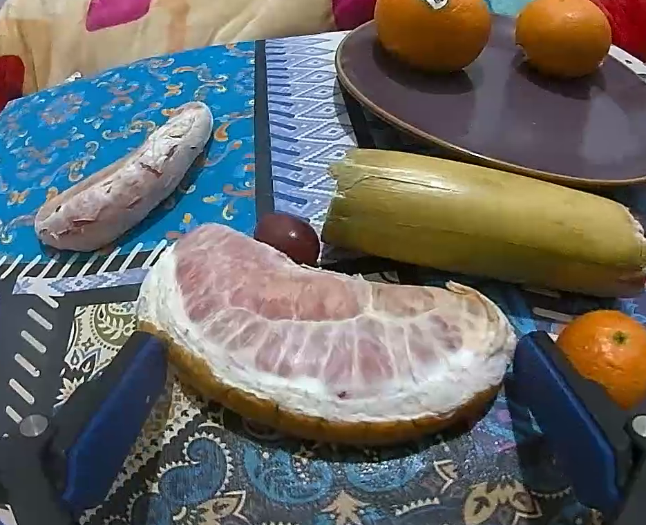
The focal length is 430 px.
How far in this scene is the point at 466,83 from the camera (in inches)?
8.31

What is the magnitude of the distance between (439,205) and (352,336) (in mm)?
47

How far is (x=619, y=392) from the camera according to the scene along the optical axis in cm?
8.9

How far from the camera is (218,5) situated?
40.5 centimetres

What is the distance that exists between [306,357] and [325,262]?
0.162 ft

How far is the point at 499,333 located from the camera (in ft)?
0.356

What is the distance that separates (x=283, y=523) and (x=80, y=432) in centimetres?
5.6

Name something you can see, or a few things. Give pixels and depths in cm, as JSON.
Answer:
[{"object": "small orange", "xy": [609, 358], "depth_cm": 9.2}, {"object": "big pomelo wedge", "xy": [326, 330], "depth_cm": 10.9}]

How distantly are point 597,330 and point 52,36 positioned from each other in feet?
2.075

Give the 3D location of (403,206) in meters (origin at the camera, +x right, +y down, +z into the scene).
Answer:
(0.024, -0.017, 0.124)

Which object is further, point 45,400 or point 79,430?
point 45,400

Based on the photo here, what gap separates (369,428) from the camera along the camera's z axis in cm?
9.7

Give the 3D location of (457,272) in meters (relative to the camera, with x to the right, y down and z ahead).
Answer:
(0.043, 0.004, 0.132)

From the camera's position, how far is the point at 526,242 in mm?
117

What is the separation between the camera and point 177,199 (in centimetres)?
17.0

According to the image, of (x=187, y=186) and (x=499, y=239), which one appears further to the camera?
(x=187, y=186)

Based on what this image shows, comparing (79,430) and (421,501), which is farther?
(421,501)

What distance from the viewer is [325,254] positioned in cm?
14.8
